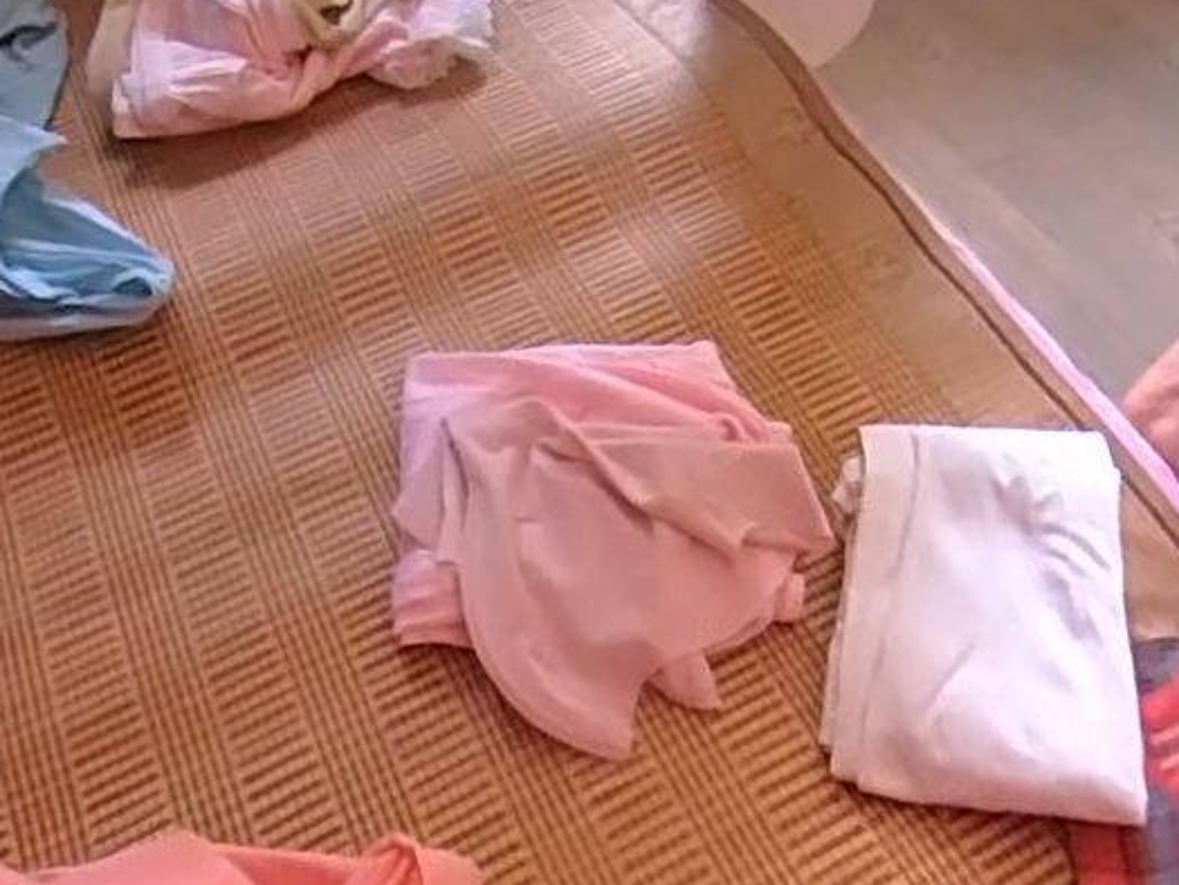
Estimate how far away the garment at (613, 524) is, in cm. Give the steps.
Opposite edges: (400, 543), (835, 543)
Actual size ≈ 17.7 cm
Size in the image = 835 - 400 = 435 px
Focal length ≈ 1250 px
Distance = focal length · actual size / size in the image = 1250 · 17.7 / 435 = 50.9 cm
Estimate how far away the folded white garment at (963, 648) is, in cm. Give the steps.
Opposite edges: (983, 427), (983, 811)
Actual size ≈ 14.6 cm
Size in the image = 811 - 427 = 384 px
Distance = focal length · actual size / size in the image = 1250 · 14.6 / 384 = 47.5 cm
